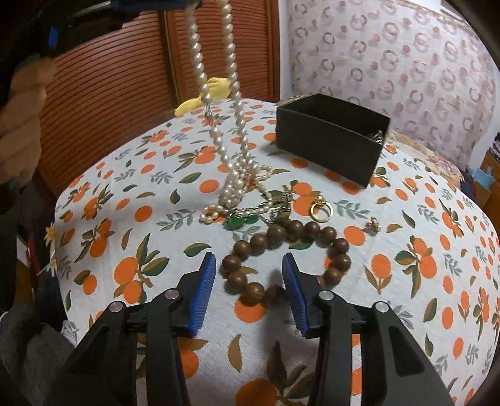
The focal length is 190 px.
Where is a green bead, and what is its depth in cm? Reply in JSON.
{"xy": [250, 219], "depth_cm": 16.8}
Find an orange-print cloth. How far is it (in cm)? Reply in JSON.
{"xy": [129, 230], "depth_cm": 16.5}
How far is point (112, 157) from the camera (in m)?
0.28
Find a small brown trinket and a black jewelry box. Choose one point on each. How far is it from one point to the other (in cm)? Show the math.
Small brown trinket: at (259, 240), depth ≈ 13.9 cm
Black jewelry box: at (322, 129), depth ≈ 18.2 cm
Offset in the image plane ≈ 12.9 cm
Depth offset = 18.2 - 13.9 = 4.3 cm
Straight-line distance = √(offset in the image plane² + depth offset²) = √(12.9² + 4.3²) = 13.6 cm
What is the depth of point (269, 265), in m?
0.14
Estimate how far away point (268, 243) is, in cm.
15.0
